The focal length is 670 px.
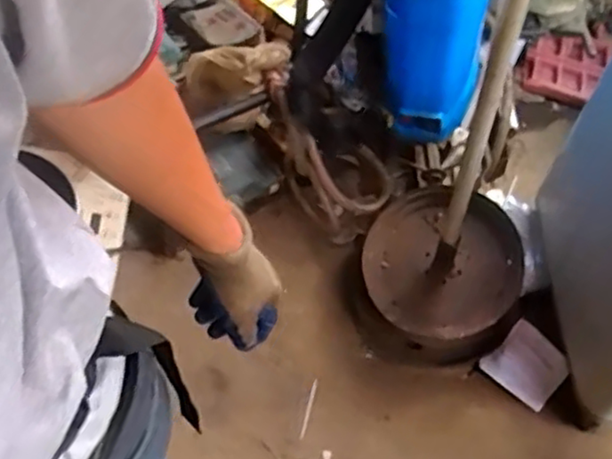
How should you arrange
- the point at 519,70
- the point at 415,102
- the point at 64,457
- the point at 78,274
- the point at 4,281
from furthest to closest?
1. the point at 519,70
2. the point at 415,102
3. the point at 64,457
4. the point at 78,274
5. the point at 4,281

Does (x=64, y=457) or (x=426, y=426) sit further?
(x=426, y=426)

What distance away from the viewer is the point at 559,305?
136.7cm

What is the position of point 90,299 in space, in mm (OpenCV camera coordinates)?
(-121, 38, 402)

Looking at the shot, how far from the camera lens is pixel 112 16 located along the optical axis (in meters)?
0.326

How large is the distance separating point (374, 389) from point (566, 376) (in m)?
0.379

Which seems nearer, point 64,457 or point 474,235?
point 64,457

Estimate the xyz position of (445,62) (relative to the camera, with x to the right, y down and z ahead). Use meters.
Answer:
(0.247, -0.295, 1.150)

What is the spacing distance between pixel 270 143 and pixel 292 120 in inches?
11.30

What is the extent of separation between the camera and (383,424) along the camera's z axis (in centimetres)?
135.5

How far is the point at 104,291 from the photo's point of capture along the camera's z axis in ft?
1.365

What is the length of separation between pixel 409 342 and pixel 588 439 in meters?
0.395

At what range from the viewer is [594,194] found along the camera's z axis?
4.355ft

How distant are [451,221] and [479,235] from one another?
0.143 metres

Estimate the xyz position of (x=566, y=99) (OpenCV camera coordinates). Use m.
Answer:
(0.723, -0.361, 1.783)

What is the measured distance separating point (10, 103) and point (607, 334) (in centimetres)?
120.6

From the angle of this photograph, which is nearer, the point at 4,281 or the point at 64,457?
the point at 4,281

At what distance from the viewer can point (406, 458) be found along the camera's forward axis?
1328mm

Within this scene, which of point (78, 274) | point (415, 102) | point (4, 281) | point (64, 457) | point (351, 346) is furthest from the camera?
point (351, 346)

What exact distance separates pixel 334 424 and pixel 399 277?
0.313 meters

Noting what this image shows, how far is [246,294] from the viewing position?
0.623 metres

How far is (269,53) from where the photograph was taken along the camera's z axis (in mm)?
1260

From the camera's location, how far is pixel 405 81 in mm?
1275
